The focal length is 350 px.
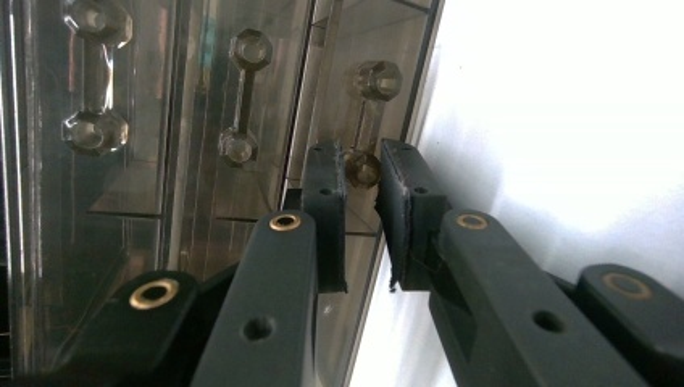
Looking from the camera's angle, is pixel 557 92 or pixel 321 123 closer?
pixel 557 92

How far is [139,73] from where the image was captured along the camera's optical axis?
0.084 meters

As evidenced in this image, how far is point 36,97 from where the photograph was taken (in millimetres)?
80

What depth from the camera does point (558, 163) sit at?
2.63 inches

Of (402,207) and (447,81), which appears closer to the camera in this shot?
(402,207)

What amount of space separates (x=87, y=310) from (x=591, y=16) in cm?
13.4

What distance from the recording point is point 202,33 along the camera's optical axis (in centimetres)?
8.7

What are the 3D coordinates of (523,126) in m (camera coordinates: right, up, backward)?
(0.039, 0.014, -0.075)

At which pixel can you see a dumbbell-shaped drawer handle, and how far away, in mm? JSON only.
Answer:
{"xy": [367, 121], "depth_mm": 107}

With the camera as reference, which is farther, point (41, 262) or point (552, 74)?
point (41, 262)

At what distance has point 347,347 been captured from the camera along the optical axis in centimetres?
13.4

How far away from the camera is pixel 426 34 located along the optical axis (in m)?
0.105

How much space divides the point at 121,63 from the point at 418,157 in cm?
7.6

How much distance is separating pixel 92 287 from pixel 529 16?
0.424 feet

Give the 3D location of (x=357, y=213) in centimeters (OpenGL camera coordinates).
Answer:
(0.5, -0.6, -11.0)

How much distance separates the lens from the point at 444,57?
10.2 cm

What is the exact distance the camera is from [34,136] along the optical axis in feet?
0.272

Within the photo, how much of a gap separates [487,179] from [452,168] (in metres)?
0.013
